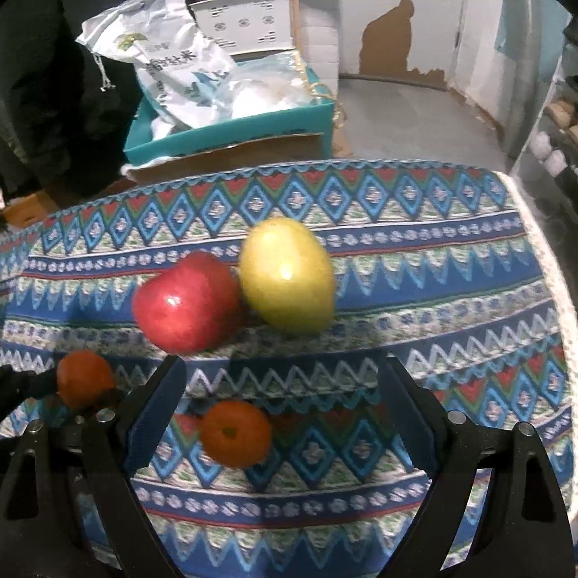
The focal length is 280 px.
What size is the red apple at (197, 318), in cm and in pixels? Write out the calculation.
Real span ≈ 5.7 cm
Opposite edges: (166, 270), (216, 346)
Span in pixels = √((216 − 166)² + (346 − 270)²) = 91 px
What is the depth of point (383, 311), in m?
0.20
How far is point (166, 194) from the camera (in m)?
0.25
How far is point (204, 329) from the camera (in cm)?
15.6
